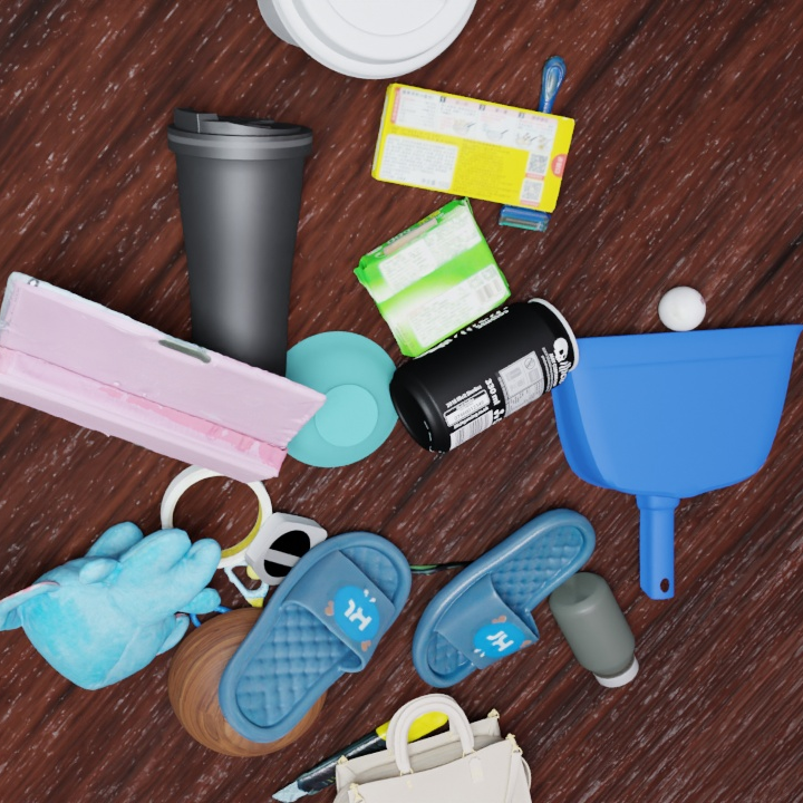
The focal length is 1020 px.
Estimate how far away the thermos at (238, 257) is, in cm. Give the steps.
Opposite edges: (242, 118), (214, 351)
Real span parallel to the image plane ≈ 17.9 cm
Span in the image = √((242 − 214)² + (351 − 118)²) = 235 px
Depth = focal length × real span ÷ span in the image = 1020 × 17.9 ÷ 235 = 77.7 cm
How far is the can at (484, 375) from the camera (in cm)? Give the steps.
Opposite edges: (402, 421), (567, 322)
Real span parallel to the image plane ≈ 16.1 cm
Span in the image = √((567 − 402)² + (421 − 322)²) = 192 px
Depth = focal length × real span ÷ span in the image = 1020 × 16.1 ÷ 192 = 85.5 cm
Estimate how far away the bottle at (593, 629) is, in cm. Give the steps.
Opposite edges: (569, 577), (625, 683)
Real span parallel to the image plane ≈ 11.5 cm
Span in the image = √((625 − 569)² + (683 − 577)²) = 120 px
Depth = focal length × real span ÷ span in the image = 1020 × 11.5 ÷ 120 = 97.8 cm
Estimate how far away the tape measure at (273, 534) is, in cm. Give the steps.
Opposite edges: (254, 577), (314, 520)
Real span parallel to the image plane ≈ 7.2 cm
Span in the image = √((314 − 254)² + (577 − 520)²) = 83 px
Depth = focal length × real span ÷ span in the image = 1020 × 7.2 ÷ 83 = 88.5 cm
